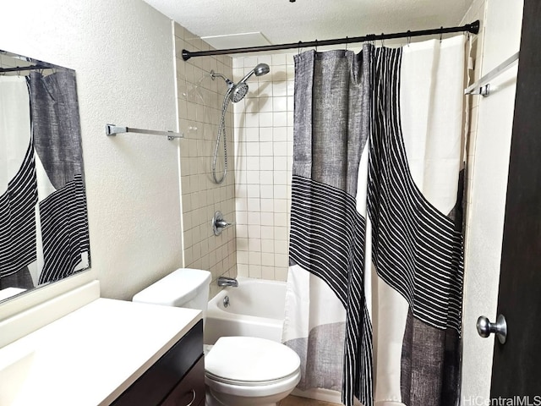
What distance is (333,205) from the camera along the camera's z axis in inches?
74.3

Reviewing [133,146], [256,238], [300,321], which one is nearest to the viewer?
[133,146]

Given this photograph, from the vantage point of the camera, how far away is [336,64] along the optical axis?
1.78 meters

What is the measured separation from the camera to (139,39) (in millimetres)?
1694

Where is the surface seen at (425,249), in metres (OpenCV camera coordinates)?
(0.78, 0.24, 1.75)

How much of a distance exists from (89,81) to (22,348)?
1.00 meters

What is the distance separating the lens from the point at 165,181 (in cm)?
192

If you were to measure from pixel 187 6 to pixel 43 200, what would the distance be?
1175mm

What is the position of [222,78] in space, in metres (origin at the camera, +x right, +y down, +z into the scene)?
(-0.34, -0.89, 2.50)

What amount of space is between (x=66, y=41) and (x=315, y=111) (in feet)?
3.75

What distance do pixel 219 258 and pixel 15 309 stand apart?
1555 mm

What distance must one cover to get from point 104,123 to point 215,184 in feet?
3.68

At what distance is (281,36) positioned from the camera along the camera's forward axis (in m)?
2.25

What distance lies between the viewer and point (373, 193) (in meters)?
1.77

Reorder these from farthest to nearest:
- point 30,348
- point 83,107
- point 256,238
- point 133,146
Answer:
point 256,238 → point 133,146 → point 83,107 → point 30,348

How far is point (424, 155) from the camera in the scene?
5.64ft

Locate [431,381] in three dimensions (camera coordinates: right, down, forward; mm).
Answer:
(841, 933, 1820)

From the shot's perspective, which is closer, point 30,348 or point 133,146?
point 30,348

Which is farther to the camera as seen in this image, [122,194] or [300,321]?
[300,321]

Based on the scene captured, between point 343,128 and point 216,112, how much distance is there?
106 centimetres

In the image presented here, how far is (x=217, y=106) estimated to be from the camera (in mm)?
2521

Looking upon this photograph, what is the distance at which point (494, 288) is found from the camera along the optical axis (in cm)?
127

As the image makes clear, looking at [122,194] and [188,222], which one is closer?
[122,194]
